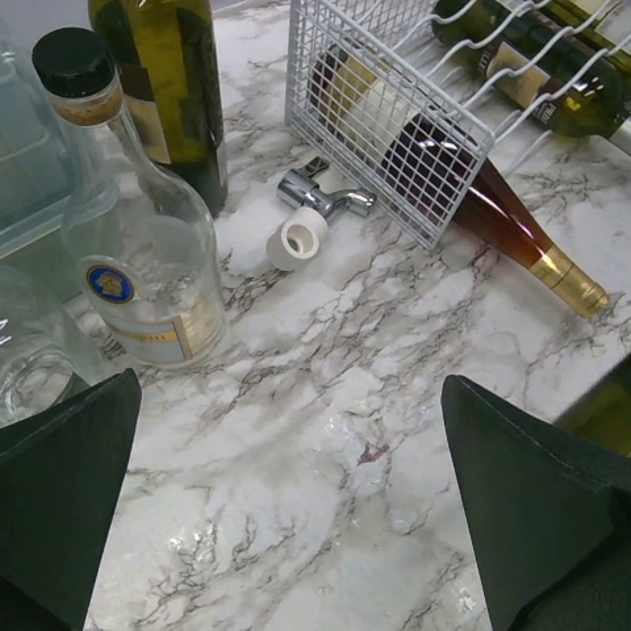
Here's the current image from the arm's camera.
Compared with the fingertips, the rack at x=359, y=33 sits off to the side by 1.6 in to the right.
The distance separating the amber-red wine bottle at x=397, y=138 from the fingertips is 13.4 in.
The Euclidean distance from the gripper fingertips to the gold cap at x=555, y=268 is 13.8 in.
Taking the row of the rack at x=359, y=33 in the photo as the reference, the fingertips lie below it.
